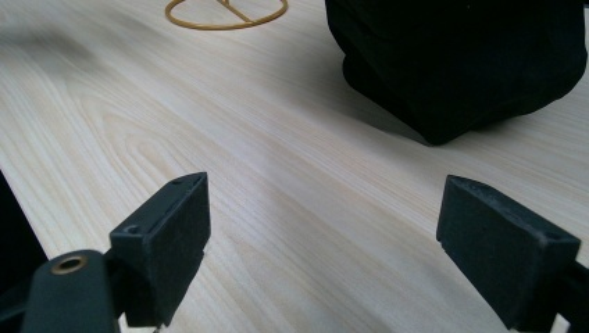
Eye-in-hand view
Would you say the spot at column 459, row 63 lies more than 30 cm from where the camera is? no
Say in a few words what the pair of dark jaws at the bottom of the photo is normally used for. Grasping and holding objects
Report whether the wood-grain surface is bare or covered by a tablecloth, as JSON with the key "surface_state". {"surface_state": "bare"}
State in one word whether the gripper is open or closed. Open
